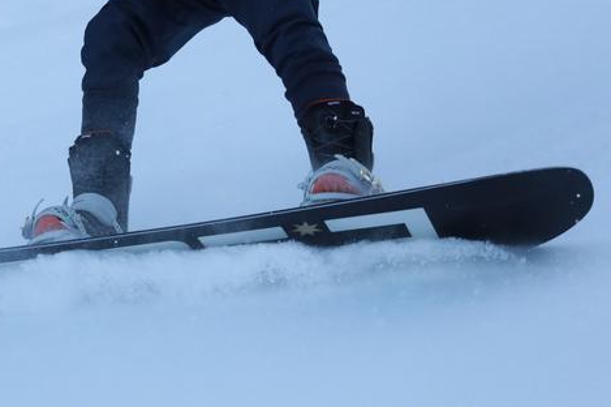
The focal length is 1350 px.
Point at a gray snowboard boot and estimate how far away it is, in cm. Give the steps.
Position in the image: (338, 151)
Endpoints: (335, 101), (341, 198)
Apparent size = √((341 - 335)² + (198 - 101)²) = 97 px
Physical size ≈ 21.8 cm
Distance = focal length × physical size / apparent size = 1350 × 21.8 / 97 = 303.4 cm
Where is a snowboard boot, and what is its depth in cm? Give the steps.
Position in the image: (89, 193)
Endpoints: (51, 241), (123, 144)
Apparent size = √((123 - 51)² + (241 - 144)²) = 121 px
Physical size ≈ 29.4 cm
Distance = focal length × physical size / apparent size = 1350 × 29.4 / 121 = 328.0 cm
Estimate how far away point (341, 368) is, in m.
2.389
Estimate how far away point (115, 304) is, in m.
2.854
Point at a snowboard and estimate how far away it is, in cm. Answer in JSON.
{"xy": [344, 221], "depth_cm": 273.1}
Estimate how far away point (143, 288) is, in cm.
287.0
